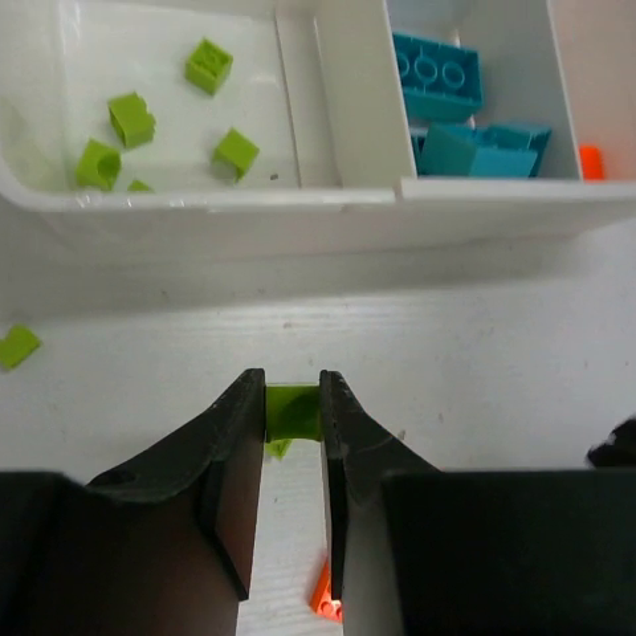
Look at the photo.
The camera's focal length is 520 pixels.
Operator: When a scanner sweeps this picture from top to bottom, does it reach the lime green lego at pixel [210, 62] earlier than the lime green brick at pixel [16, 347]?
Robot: yes
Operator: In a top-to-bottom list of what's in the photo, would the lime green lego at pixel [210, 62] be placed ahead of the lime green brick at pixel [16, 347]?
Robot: yes
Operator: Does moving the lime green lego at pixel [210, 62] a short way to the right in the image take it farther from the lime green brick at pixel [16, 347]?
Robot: yes
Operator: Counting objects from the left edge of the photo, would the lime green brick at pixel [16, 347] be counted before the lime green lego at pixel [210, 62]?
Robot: yes
